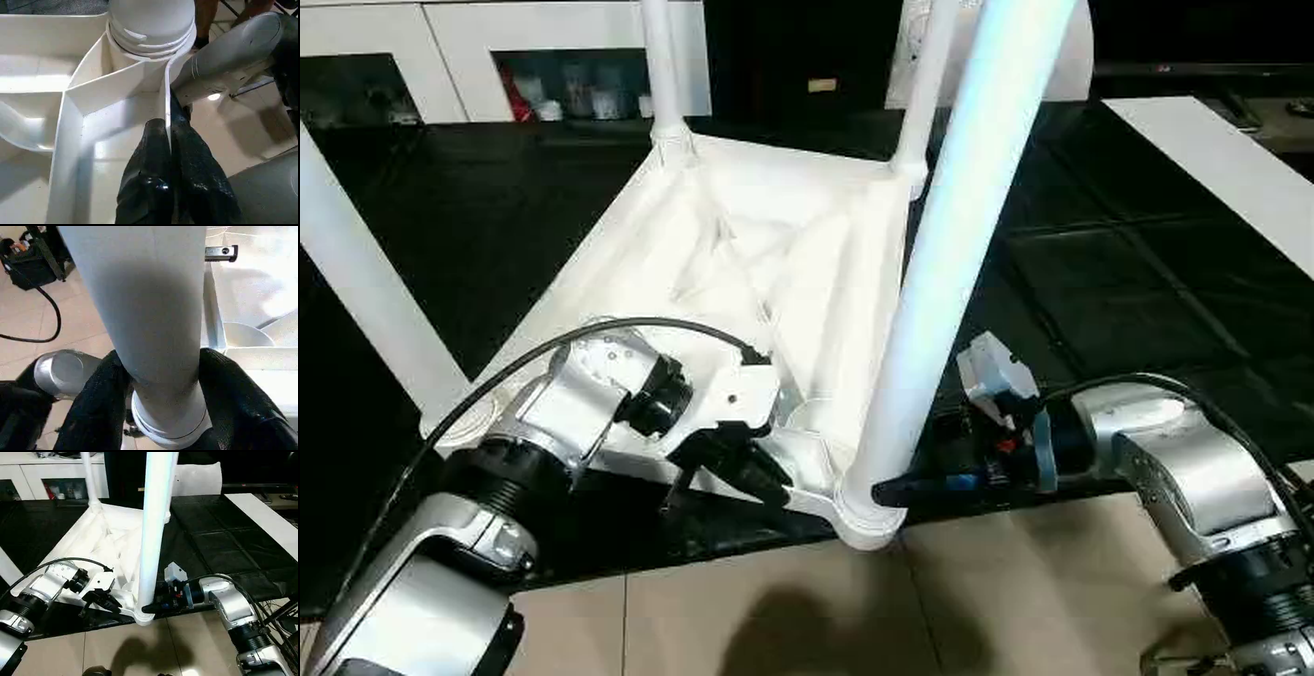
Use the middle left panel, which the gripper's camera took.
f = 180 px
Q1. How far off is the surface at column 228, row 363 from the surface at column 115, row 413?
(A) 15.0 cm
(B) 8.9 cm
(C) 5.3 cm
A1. C

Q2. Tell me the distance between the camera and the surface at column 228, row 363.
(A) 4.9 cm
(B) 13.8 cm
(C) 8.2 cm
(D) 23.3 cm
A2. C

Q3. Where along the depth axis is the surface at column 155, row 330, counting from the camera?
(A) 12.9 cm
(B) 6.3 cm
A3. B

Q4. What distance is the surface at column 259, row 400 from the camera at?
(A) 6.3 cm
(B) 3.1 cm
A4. A

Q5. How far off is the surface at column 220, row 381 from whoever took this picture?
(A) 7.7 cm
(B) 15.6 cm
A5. A

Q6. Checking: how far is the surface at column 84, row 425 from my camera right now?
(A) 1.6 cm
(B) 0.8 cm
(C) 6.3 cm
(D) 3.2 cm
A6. C

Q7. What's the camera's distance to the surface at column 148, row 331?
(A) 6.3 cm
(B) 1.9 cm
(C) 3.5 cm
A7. A

